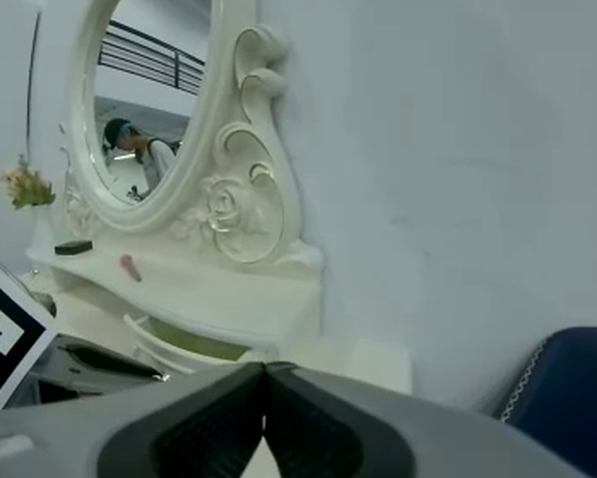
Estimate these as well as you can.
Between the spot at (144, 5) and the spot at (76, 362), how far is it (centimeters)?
66.9
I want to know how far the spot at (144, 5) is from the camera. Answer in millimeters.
380
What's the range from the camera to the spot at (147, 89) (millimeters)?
417
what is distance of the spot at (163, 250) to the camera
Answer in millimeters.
418
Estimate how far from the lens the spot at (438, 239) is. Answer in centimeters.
29.0
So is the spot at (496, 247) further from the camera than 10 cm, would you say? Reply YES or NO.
YES
